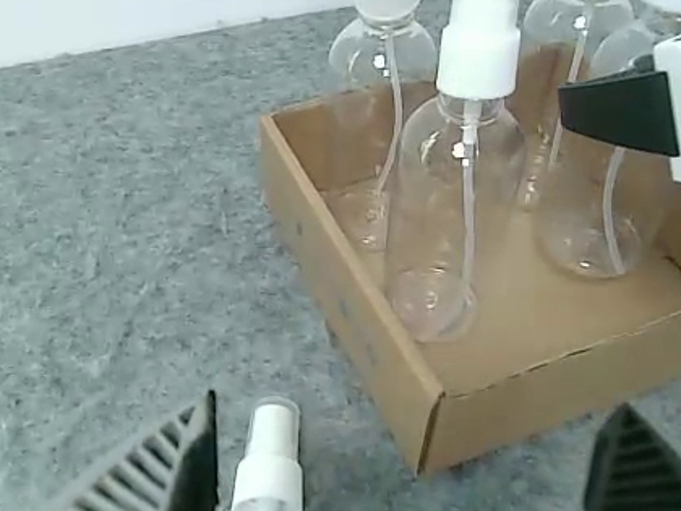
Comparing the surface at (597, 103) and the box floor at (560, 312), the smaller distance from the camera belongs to the surface at (597, 103).
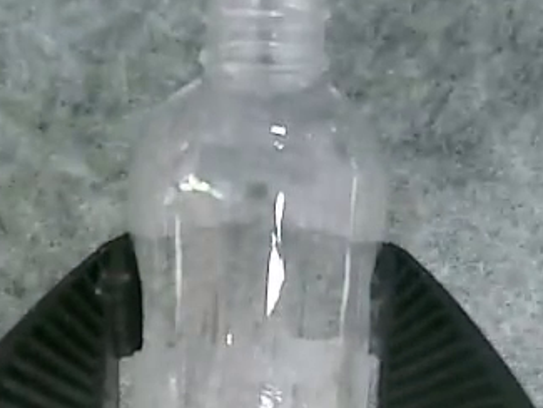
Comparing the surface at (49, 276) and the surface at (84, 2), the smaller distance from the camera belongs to the surface at (84, 2).
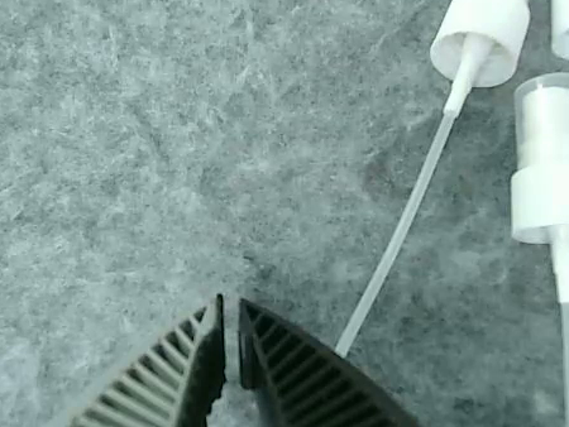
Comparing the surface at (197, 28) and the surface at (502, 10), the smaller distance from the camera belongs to the surface at (502, 10).
